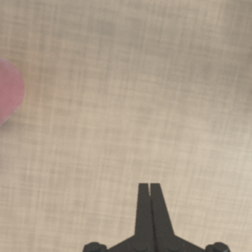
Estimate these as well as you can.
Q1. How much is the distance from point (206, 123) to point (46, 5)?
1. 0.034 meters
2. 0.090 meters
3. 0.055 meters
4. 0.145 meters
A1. 4

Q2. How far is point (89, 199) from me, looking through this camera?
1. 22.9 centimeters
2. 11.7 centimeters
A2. 1

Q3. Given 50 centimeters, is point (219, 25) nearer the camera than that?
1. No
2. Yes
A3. 2

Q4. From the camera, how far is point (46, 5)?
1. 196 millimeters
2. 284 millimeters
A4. 1

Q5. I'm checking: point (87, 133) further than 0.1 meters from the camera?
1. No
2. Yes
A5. 2

